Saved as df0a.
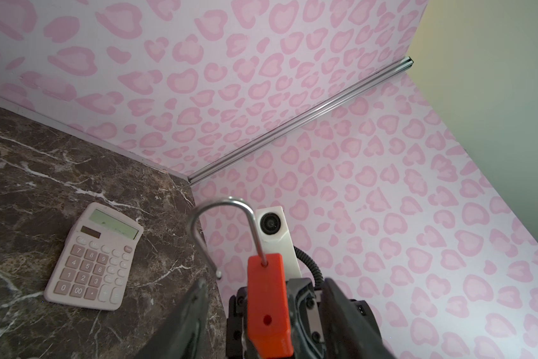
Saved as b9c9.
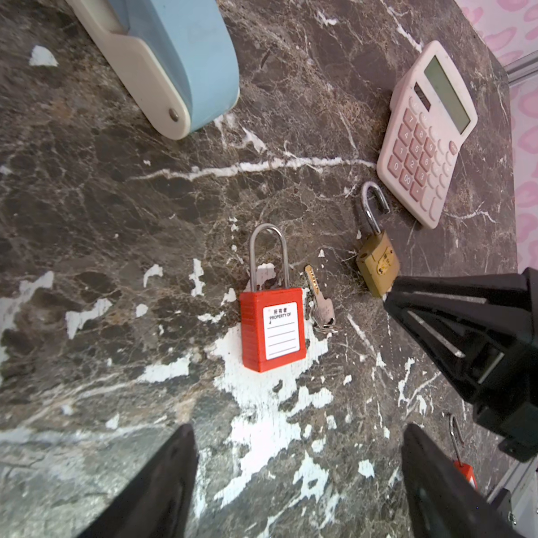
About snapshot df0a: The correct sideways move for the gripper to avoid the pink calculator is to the right.
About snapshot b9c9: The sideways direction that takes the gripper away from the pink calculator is left.
